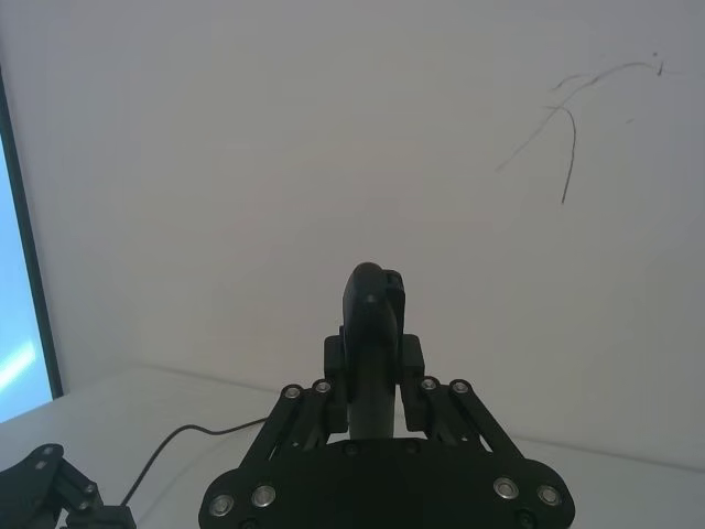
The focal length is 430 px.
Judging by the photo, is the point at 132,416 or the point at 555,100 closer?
the point at 555,100

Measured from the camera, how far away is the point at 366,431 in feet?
0.535

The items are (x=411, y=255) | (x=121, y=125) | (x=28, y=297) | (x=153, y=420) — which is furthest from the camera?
(x=28, y=297)

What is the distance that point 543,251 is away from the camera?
523 millimetres

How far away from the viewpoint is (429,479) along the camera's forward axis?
0.107 metres

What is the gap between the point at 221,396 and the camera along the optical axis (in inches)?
28.38

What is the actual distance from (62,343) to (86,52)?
0.606m

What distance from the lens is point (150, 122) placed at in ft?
2.280

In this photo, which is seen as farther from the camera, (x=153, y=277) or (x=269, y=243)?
(x=153, y=277)

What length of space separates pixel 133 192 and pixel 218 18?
324mm

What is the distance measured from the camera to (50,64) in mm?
745

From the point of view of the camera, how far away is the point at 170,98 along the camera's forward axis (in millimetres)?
669

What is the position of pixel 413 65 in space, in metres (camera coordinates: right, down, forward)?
(0.072, -0.243, 0.527)

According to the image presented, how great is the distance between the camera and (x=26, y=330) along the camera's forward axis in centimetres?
96.3

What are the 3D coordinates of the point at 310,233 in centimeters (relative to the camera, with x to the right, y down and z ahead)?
(-6.5, -4.6, 63.3)

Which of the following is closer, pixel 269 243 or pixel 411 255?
pixel 411 255

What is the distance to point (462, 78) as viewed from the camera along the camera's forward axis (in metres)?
0.511

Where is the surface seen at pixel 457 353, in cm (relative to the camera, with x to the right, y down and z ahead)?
(14.2, 12.3, 59.8)

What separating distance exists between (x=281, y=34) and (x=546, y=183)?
39.5 cm

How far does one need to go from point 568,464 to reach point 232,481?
54.5 centimetres

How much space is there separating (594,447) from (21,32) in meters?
1.122

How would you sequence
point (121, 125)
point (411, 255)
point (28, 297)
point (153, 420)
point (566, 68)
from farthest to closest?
point (28, 297)
point (121, 125)
point (153, 420)
point (411, 255)
point (566, 68)

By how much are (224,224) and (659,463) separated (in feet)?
2.229
